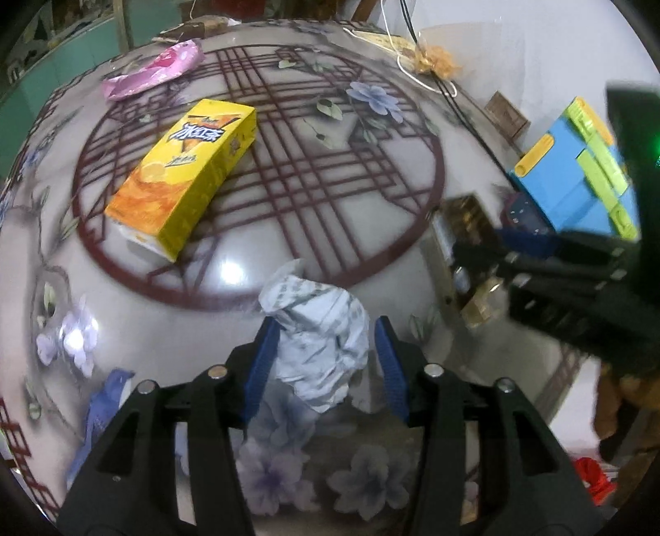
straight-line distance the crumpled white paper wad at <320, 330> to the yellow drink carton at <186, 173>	5 inches
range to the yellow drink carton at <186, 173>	5 inches
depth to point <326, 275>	7 inches
